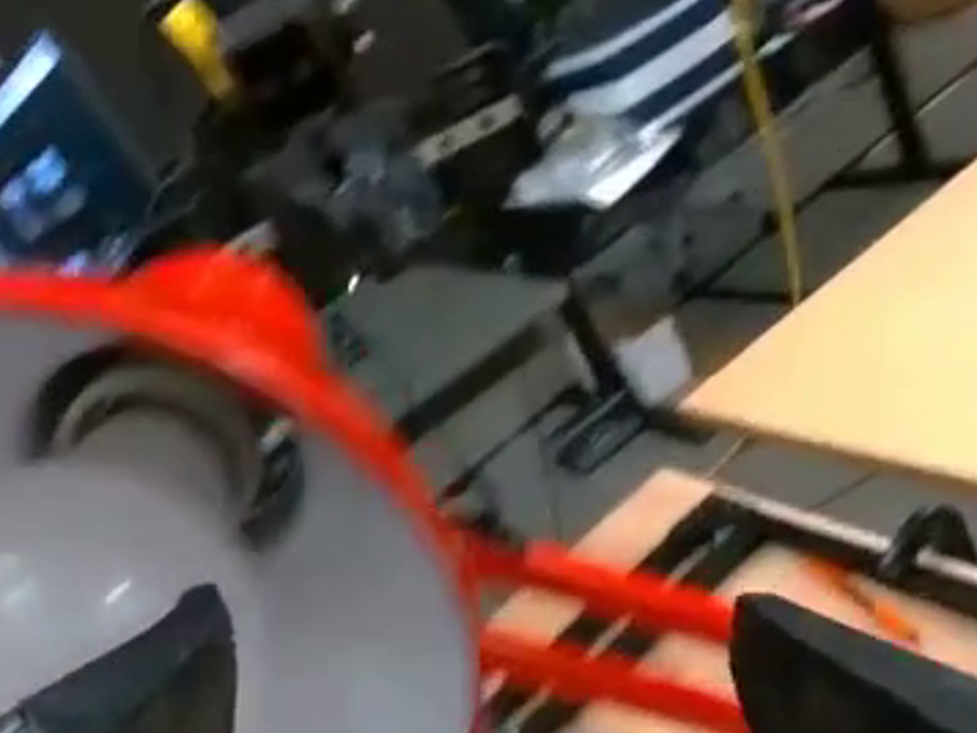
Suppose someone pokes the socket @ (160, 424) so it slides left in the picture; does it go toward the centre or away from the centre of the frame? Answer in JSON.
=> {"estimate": "away from the centre"}
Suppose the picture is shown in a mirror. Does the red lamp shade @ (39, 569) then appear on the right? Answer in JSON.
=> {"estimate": "yes"}
